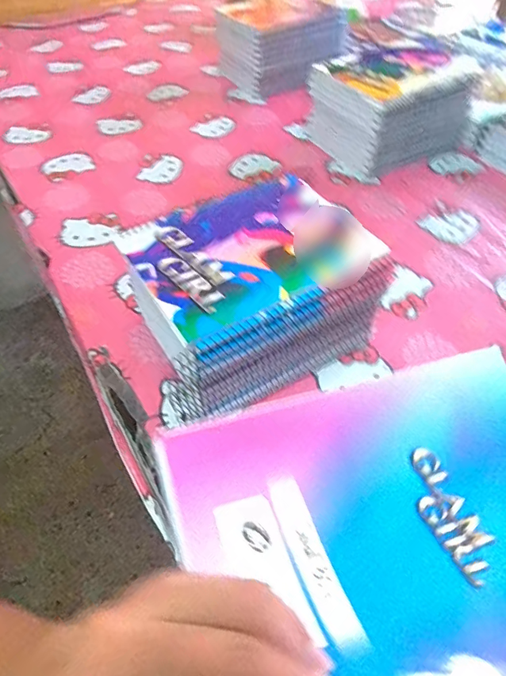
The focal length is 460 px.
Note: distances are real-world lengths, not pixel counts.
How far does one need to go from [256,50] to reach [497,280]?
599 millimetres

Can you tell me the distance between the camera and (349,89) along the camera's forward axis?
652 mm

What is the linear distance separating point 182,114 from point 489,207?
54.8cm

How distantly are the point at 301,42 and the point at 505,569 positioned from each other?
36.10 inches

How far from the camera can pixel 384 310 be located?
0.525 meters

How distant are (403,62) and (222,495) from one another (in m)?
0.733

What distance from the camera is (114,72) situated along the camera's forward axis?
0.989m

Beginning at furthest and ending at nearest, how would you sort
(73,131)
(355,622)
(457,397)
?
(73,131) > (457,397) > (355,622)

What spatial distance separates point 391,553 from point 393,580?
1.1 centimetres

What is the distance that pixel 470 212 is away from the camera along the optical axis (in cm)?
64.3

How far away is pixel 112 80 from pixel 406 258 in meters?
0.761

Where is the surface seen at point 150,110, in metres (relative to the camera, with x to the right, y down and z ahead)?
(-0.195, -0.432, 0.877)

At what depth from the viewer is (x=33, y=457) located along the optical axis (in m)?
1.404

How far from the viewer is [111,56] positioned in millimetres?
1041

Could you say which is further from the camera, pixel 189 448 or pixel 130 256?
pixel 130 256

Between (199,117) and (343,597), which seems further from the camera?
(199,117)

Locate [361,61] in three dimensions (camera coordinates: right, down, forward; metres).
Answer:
(0.164, -0.416, 0.696)

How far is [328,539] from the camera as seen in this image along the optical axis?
21.0 cm

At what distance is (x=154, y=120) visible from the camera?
841 millimetres

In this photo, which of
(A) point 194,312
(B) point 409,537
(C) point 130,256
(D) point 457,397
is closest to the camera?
(B) point 409,537

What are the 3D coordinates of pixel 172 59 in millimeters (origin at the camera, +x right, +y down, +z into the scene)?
(-176, -605, 1003)

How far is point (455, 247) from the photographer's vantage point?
595 millimetres

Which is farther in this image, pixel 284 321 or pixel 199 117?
pixel 199 117
